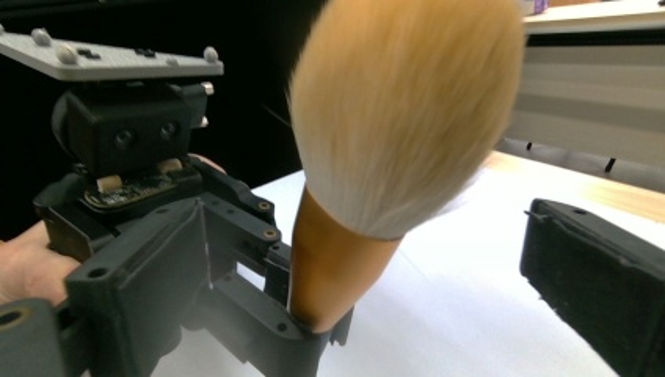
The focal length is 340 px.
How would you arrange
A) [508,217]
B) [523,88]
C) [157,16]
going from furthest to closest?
[523,88] > [157,16] > [508,217]

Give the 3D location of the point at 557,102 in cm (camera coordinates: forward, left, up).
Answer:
(133.7, -89.1, 33.5)

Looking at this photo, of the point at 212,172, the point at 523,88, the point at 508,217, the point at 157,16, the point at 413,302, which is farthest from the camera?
the point at 523,88

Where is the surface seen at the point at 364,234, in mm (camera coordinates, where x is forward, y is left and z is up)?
(64, -6, -9)

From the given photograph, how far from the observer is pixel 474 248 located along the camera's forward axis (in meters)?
0.326

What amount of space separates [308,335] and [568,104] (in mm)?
1574

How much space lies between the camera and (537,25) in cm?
108.4

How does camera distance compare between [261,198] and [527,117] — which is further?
[527,117]

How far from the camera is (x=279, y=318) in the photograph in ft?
0.285

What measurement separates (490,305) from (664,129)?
1323 mm

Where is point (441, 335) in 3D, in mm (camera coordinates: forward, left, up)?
(249, -80, -108)

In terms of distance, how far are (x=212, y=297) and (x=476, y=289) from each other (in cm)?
24.8

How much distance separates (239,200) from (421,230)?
249mm

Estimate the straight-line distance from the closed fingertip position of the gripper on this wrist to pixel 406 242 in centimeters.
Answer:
25.3

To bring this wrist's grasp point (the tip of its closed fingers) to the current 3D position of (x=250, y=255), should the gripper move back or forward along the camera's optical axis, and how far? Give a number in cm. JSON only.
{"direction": "forward", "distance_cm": 2.4}

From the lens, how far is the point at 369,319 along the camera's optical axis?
27.2cm

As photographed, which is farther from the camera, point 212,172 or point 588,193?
point 588,193

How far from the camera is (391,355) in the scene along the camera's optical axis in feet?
0.791

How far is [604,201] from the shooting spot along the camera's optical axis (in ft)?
1.244

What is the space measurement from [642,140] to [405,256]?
1.331m

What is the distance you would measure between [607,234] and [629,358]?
1.07 inches

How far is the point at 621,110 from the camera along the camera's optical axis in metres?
1.185

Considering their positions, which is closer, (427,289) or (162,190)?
(162,190)

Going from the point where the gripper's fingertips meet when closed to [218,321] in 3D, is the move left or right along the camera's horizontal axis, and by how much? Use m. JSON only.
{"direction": "left", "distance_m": 0.041}

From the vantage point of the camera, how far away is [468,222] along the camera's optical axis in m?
0.365

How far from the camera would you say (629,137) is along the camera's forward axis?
3.925 ft

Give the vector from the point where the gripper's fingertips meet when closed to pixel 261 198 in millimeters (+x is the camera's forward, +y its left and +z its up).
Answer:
(53, 43, 1)
